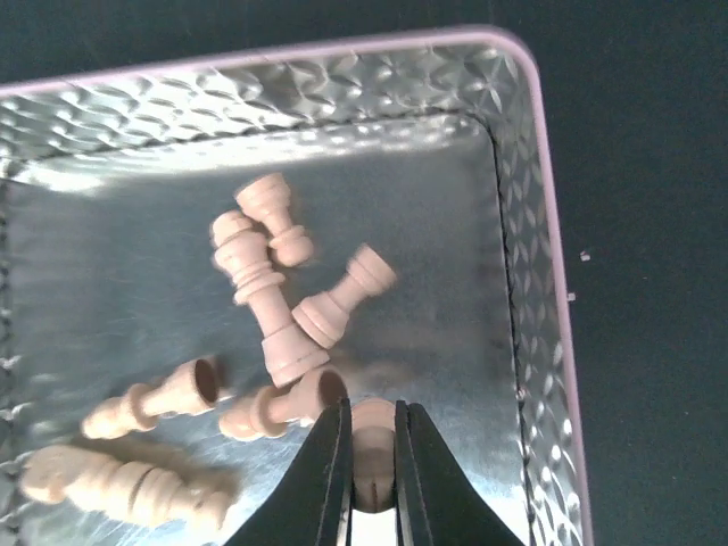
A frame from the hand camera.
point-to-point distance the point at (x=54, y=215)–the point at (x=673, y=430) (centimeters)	21.6
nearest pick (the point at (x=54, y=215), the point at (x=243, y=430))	point at (x=243, y=430)
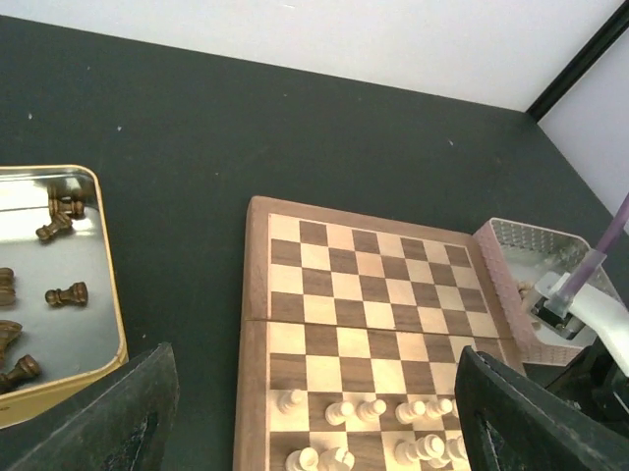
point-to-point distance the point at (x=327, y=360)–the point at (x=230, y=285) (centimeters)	11.6
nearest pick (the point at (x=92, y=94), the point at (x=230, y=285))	point at (x=230, y=285)
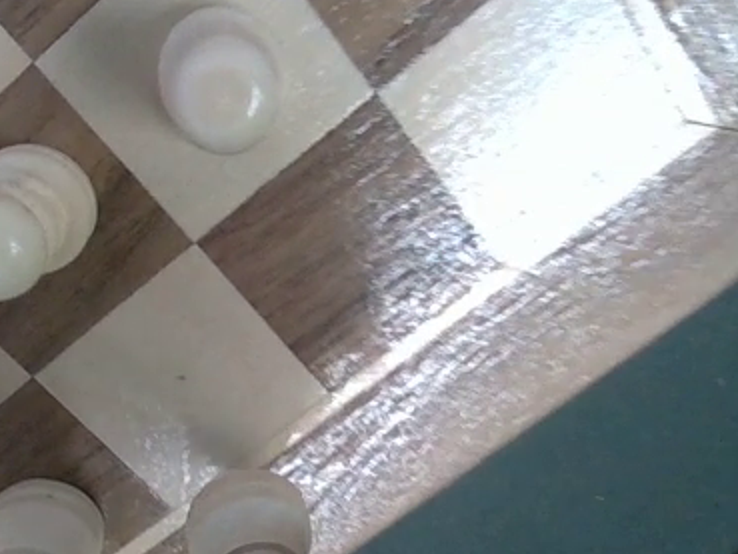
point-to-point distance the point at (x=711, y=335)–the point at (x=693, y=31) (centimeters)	6.4
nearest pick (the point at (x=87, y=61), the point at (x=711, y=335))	point at (x=87, y=61)
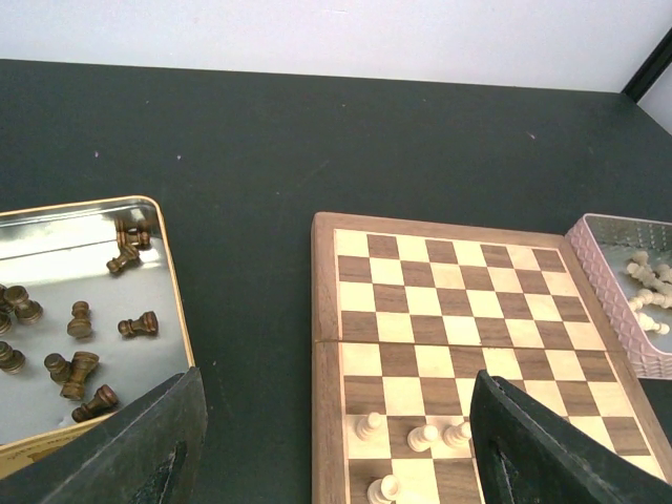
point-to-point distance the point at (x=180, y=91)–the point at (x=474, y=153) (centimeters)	40.8
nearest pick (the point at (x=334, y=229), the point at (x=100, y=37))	point at (x=334, y=229)
